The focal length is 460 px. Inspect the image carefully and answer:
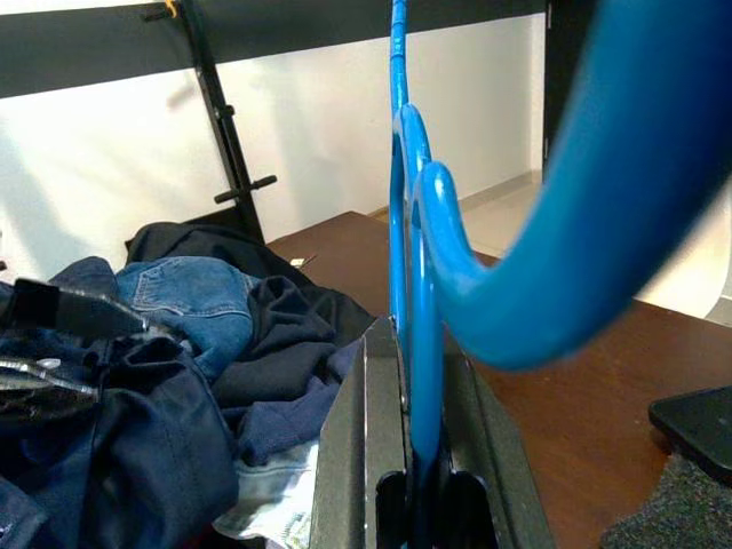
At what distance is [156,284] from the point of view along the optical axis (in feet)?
1.11

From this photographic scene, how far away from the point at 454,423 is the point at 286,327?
28.6 cm

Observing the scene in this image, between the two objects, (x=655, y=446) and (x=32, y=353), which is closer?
(x=32, y=353)

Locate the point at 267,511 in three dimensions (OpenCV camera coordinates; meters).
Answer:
(-0.055, 0.136, 0.257)

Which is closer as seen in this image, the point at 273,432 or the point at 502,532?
the point at 502,532

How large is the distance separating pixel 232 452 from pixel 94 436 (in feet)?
0.23

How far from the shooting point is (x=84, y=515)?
232 millimetres

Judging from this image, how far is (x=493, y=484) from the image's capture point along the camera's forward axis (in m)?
0.07

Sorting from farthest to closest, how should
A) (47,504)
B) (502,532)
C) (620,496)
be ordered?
(620,496), (47,504), (502,532)

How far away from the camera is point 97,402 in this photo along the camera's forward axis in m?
0.24

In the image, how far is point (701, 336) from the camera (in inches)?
17.49

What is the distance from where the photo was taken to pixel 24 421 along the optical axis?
0.21 m

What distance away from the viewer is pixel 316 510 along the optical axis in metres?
0.06

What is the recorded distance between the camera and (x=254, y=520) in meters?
0.25

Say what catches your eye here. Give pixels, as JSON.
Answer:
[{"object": "blue hanger", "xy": [412, 287]}]

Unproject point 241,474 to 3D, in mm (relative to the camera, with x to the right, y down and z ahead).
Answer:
(-71, 117, 262)

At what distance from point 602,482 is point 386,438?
13.07 inches

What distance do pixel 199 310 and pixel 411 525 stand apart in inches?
11.29
